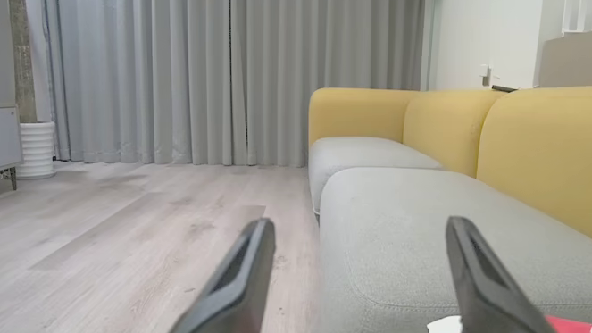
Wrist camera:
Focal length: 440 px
**Say which is nearer to the lens: the spot at (321,111) or the spot at (60,14). Tell me briefly.**
The spot at (321,111), it seems.

**Out of the spot at (212,29) and the spot at (236,216), which one is the farther away? Tell me briefly.**
The spot at (212,29) lies farther out.

**The spot at (236,216) is how far from the spot at (436,20)? (Unit: feet) Tell me briefly.**
approx 7.1 feet

**If you measured straight from the spot at (60,14) to the spot at (412,20) with a ruler, what would you get? (Unit: feet) Tell me briefly.**
Roughly 8.9 feet.

**What's the depth to the spot at (436,20)? (Unit: feet) Tell me briefly.**
It's about 10.6 feet away.

**What is the distance between the camera and the spot at (412,20)? (Unit: feet) Tell me briefly.**
The spot at (412,20) sits about 11.8 feet away.

**What is the distance between the camera and the spot at (407,306)? (Unit: feet) Tell me briefly.**
1.9 feet.

